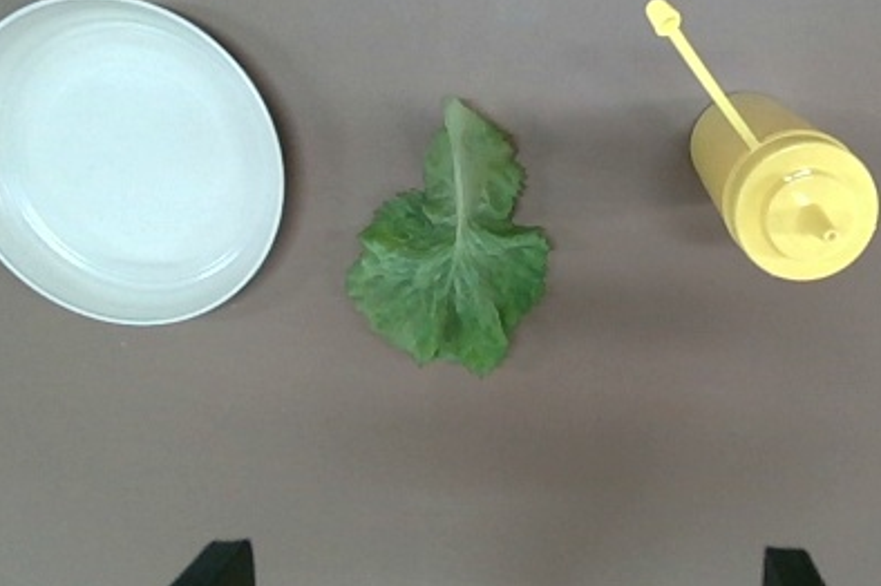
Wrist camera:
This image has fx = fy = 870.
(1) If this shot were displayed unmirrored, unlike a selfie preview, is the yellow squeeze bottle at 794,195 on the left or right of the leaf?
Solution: right
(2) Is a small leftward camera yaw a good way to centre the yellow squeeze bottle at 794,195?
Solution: no
